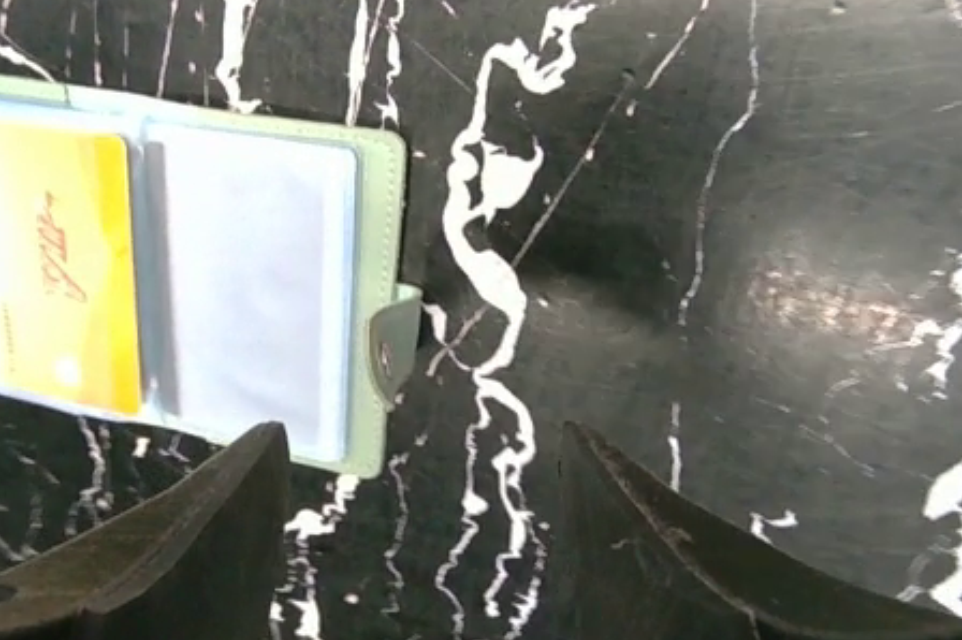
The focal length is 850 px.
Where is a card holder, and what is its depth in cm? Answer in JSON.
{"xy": [250, 241], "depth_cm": 23.0}
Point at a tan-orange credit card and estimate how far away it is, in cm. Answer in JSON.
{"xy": [59, 181], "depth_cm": 24.0}
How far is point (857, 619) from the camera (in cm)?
6.8
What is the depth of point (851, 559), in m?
0.226
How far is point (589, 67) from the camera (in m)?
0.201
